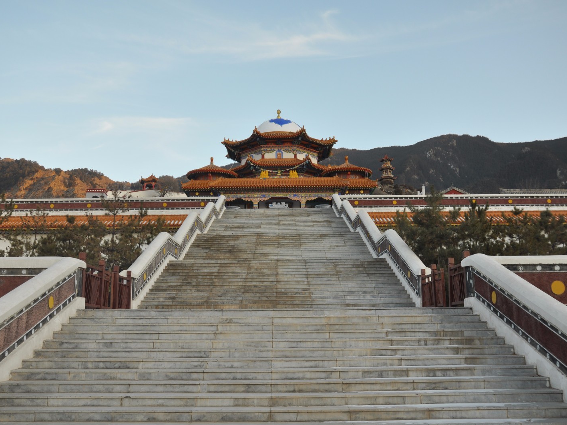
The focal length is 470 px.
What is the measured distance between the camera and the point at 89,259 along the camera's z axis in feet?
43.1

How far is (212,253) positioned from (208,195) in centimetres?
1562

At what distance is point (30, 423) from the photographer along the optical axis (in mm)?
5297

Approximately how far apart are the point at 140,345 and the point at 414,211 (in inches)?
331

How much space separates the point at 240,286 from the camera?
1123 centimetres

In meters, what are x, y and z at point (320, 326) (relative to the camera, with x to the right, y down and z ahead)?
(0.60, 1.87, 7.70)

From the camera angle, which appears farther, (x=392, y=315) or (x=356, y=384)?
(x=392, y=315)

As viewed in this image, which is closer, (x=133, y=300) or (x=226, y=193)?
(x=133, y=300)

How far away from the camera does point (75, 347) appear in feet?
23.3

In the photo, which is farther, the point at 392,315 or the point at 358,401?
the point at 392,315

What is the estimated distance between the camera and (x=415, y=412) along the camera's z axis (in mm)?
5474

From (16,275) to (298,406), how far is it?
18.8 feet

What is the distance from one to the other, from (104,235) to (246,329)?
9335mm

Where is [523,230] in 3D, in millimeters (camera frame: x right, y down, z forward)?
(6404, 487, 12689)

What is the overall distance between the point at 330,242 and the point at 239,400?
998cm

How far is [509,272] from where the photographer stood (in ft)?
24.6

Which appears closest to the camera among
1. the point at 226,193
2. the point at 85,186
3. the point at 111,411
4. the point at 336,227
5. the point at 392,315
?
the point at 111,411

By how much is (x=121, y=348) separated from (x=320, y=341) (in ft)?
9.84

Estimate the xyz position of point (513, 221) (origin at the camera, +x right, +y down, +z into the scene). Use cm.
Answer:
(651, 26, 1348)

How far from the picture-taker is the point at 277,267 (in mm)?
12585

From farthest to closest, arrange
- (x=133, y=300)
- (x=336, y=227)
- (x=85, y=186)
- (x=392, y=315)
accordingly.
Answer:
(x=85, y=186), (x=336, y=227), (x=133, y=300), (x=392, y=315)

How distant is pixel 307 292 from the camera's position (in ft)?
35.8

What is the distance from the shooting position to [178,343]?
23.4ft
